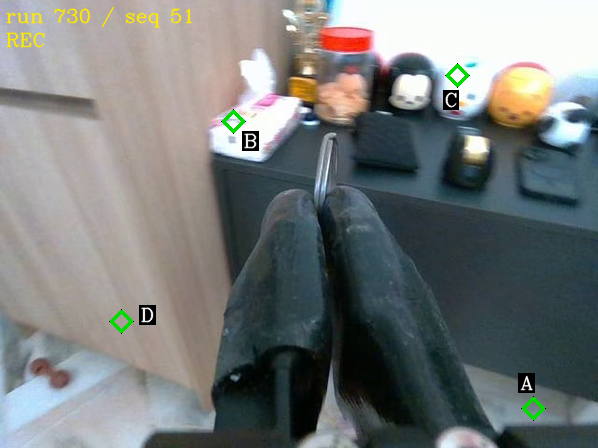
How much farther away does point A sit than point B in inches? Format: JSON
{"estimate_in": 10.2}
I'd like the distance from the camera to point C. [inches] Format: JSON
{"estimate_in": 28.4}
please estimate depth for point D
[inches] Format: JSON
{"estimate_in": 28.6}
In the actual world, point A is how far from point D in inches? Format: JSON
{"estimate_in": 36.3}
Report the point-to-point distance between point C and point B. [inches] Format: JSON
{"estimate_in": 17.6}
